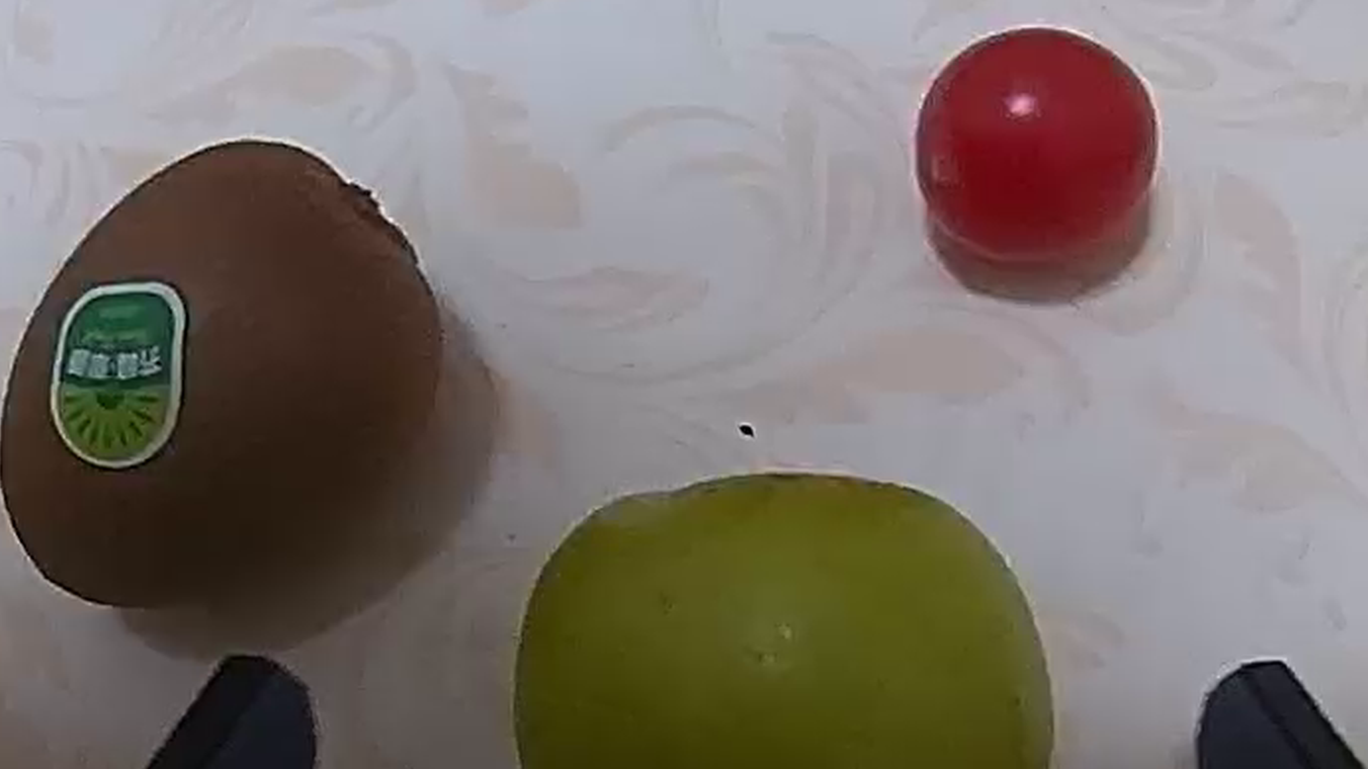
Is the brown kiwi's pixel column index in the image lower than the green apple's? Answer in JSON.
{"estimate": "yes"}
If someone named the wrong side of the red cherry tomato at (1034, 141) for the green apple from the camera's view, which side would the error say: left or right? Answer in JSON.
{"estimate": "right"}
If a sonar at the camera pinged, whose echo would come back last, the red cherry tomato at (1034, 141) or the green apple? Answer in JSON.
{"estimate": "the red cherry tomato"}
For a time-of-flight sensor at the lens, would the red cherry tomato at (1034, 141) or the green apple return its echo later? Answer the green apple or the red cherry tomato at (1034, 141). Answer in JSON.
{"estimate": "the red cherry tomato"}
Cropping away the half of the image with the brown kiwi, which half would be kept, left or right? Answer in JSON.
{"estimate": "right"}
